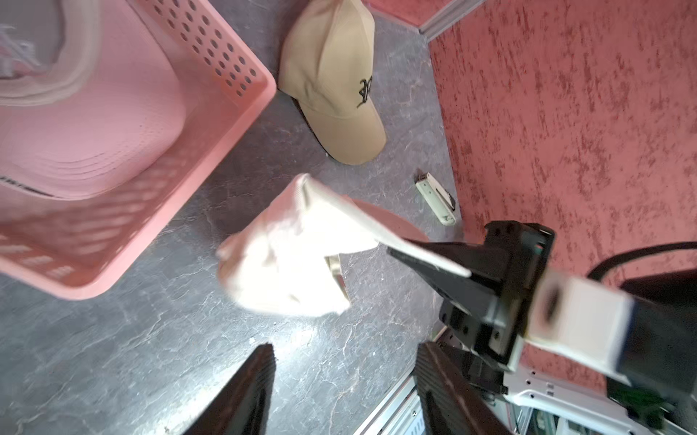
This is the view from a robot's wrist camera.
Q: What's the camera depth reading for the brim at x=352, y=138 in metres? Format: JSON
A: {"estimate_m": 0.434}
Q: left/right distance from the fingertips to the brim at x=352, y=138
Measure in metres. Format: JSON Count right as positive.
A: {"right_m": 0.012}
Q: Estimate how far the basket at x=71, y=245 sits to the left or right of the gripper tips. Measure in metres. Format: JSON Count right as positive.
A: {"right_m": -0.247}
